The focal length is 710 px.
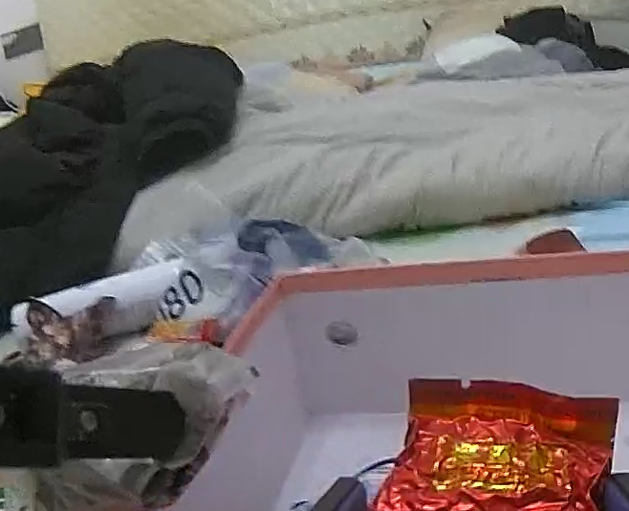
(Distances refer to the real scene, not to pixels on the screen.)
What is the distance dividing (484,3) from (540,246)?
138.2cm

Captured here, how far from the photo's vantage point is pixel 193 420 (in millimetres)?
174

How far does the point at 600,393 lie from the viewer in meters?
0.45

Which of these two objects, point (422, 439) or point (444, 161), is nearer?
point (422, 439)

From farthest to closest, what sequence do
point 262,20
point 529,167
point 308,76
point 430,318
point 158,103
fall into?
point 262,20 > point 308,76 > point 158,103 > point 529,167 > point 430,318

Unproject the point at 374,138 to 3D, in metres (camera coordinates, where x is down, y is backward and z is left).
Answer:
(-0.150, -0.893, -0.073)

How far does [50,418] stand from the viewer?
0.410 ft

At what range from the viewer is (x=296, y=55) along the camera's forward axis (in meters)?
2.00

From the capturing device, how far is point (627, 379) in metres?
0.44

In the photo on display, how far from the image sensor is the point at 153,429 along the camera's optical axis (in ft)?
0.52

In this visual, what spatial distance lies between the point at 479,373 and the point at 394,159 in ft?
1.40

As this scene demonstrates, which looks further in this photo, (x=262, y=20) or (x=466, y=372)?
(x=262, y=20)

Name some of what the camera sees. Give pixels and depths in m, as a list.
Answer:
- crinkled red foil packet (499, 467): 0.139 m

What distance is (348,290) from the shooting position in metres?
0.47

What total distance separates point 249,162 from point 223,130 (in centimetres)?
6.5

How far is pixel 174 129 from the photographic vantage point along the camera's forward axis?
0.86 metres

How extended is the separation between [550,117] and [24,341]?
27.67 inches

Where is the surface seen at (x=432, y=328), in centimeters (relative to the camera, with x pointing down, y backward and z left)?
(4.8, -46.8, -7.9)
